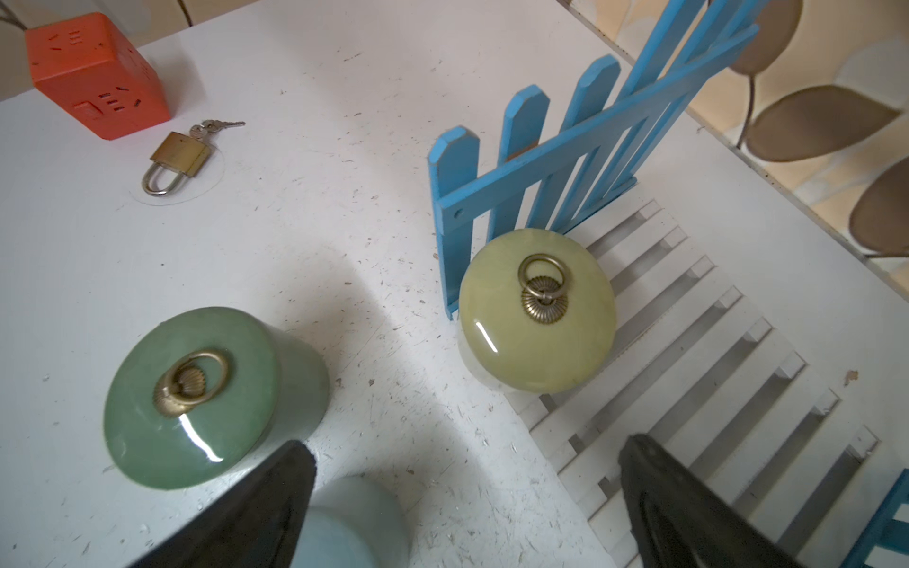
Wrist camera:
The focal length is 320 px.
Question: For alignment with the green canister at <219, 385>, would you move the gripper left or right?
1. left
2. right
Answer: 1.

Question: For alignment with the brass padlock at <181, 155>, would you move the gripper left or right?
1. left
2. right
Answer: 1.

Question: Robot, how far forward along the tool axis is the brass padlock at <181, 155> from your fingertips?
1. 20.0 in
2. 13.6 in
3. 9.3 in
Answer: 3.

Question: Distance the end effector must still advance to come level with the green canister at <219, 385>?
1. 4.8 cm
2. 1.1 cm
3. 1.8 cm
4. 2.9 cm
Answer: 1.

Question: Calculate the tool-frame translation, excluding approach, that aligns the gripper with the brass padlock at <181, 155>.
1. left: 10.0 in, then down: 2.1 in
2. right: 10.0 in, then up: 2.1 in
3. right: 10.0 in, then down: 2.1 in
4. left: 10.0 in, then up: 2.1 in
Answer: 4.

